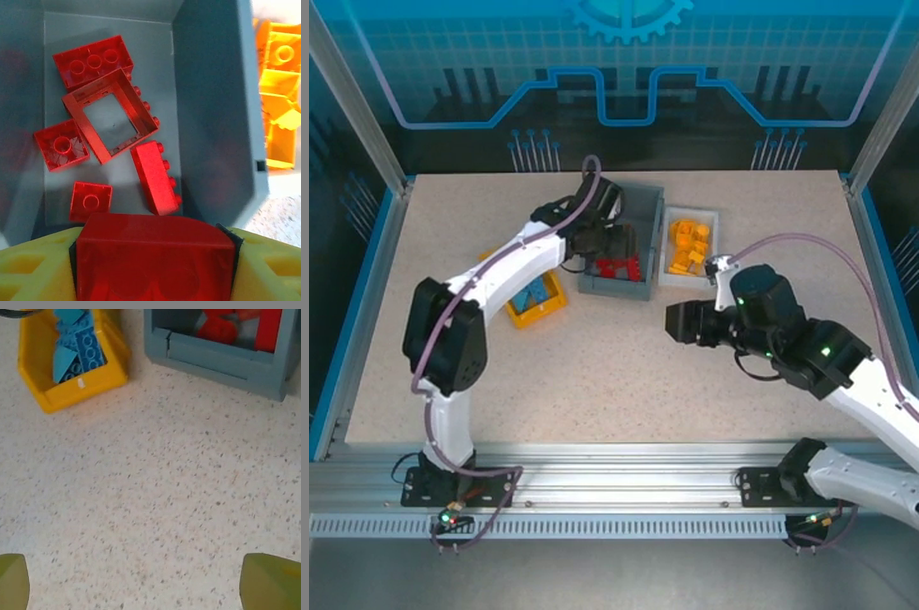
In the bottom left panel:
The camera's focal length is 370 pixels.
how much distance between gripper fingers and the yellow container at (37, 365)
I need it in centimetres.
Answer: 40.9 cm
